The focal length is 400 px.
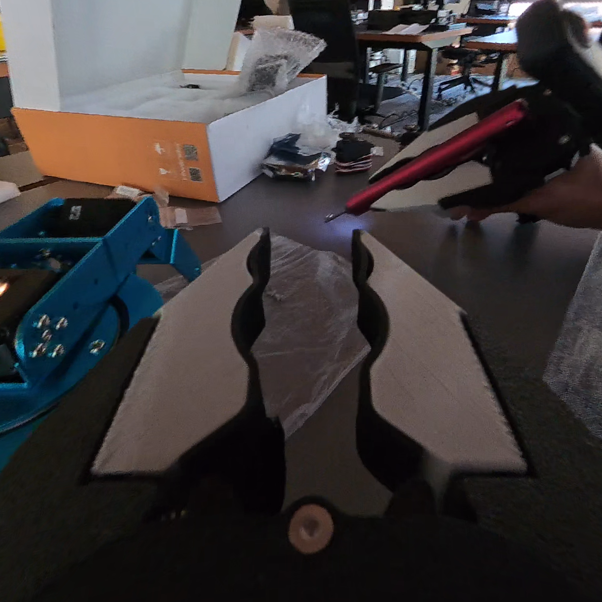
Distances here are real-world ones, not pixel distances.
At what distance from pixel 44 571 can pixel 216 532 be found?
2.2cm

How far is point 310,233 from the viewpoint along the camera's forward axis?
38.3cm

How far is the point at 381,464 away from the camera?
0.252 feet

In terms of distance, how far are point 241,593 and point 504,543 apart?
3.3 cm

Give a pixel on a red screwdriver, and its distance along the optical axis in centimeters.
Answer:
[433,164], 30.4 centimeters

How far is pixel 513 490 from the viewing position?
0.061 m

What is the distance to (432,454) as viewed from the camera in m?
0.066

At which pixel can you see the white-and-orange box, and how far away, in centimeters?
(172, 126), 40.4 centimeters

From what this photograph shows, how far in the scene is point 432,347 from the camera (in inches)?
3.33

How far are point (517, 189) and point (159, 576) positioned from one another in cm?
29.9

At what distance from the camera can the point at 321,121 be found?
557 mm

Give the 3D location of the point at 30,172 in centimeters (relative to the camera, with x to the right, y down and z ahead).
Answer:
(-37.0, -18.1, 55.0)

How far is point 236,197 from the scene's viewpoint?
45.6 centimetres

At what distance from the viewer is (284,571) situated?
51 millimetres

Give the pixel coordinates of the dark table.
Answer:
[484,259]

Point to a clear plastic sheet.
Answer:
[307, 331]

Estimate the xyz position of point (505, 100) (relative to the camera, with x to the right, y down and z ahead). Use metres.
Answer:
(0.157, -0.155, 0.285)
